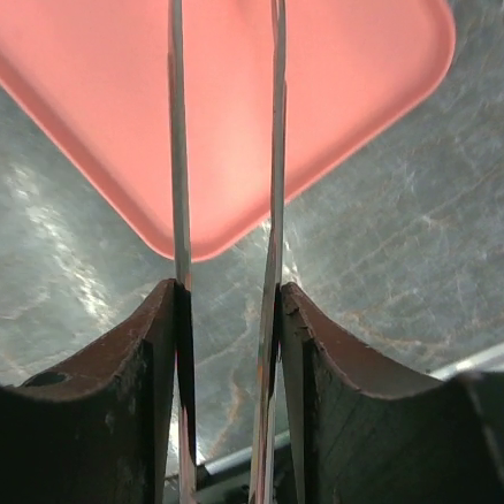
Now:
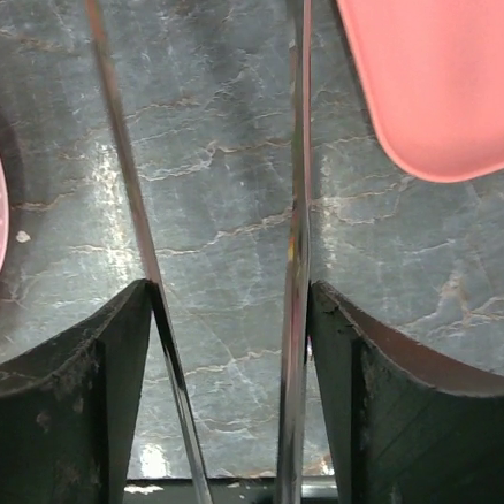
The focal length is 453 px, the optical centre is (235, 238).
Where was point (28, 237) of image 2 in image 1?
out of view
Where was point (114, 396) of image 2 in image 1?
on the gripper
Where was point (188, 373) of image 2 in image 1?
hidden
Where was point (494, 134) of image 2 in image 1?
[232, 210]
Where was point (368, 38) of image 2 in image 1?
[118, 179]
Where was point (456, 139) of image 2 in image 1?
[208, 223]
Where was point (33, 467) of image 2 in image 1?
on the gripper
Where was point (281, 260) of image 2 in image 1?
hidden
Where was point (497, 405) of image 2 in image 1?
on the gripper
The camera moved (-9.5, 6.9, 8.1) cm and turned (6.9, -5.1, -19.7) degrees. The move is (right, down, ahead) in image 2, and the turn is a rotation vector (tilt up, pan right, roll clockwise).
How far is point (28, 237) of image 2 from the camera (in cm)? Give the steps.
Match in image 1: out of view, so can't triangulate
Estimated depth ≈ 23.6 cm
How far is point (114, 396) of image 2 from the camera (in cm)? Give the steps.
Match in image 1: it moves with the camera, so can't triangulate
Estimated depth ≈ 10.3 cm
